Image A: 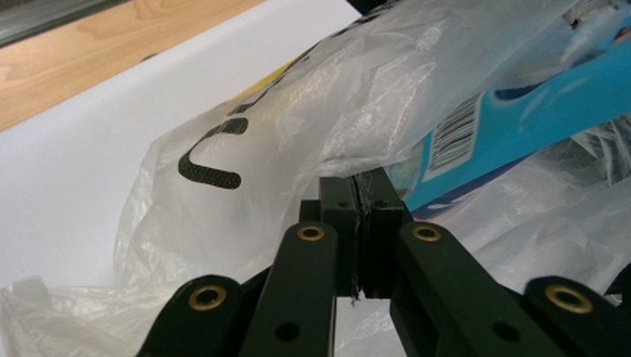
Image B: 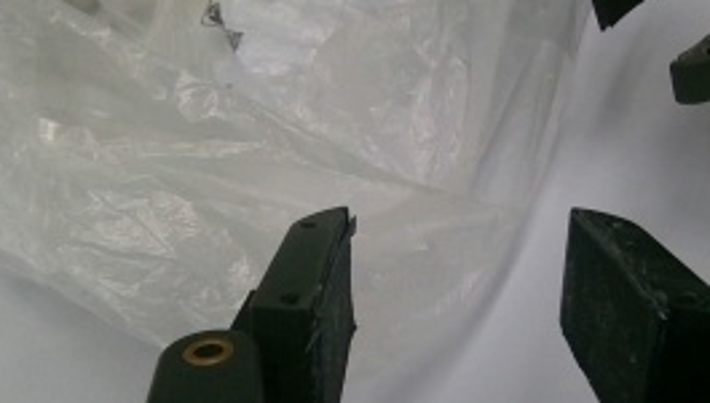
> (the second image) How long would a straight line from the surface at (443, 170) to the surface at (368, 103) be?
About 42 mm, straight-line.
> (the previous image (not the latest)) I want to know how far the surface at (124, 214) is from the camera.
Depth: 218 mm.
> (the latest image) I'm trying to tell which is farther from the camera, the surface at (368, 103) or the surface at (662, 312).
The surface at (368, 103) is more distant.
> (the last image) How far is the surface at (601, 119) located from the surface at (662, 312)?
About 213 mm, straight-line.
